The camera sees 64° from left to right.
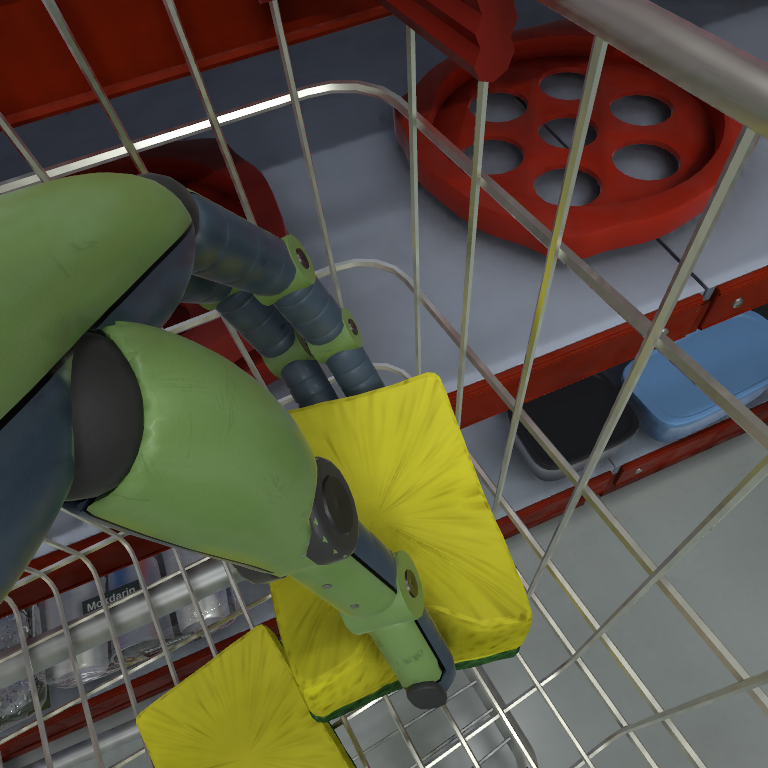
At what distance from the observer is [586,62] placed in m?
0.635

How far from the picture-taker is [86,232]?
0.086 m

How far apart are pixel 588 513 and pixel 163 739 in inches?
26.98

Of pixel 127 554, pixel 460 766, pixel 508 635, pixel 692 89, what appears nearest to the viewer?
pixel 692 89

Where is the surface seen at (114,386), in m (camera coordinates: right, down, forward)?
(-0.033, 0.000, 0.076)

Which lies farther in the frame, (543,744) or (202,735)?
(543,744)

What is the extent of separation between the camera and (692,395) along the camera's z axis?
0.719m

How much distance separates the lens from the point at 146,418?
78 mm

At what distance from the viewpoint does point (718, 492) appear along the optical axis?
2.761ft

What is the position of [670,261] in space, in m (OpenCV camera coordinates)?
(0.233, -0.100, 0.501)

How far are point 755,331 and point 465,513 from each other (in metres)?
0.730

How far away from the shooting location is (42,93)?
0.635 feet

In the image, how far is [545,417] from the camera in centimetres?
72.6

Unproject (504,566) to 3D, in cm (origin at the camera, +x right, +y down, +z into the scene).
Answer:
(3.4, 5.2, 17.4)

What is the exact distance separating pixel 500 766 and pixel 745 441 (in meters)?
0.551

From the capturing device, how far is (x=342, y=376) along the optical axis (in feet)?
0.667

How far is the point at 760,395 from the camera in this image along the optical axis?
2.570 feet

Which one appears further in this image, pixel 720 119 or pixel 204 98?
pixel 720 119

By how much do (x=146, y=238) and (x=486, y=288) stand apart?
426 millimetres

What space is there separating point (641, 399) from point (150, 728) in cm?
61.9

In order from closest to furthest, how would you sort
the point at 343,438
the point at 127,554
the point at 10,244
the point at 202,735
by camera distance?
the point at 10,244 < the point at 343,438 < the point at 202,735 < the point at 127,554
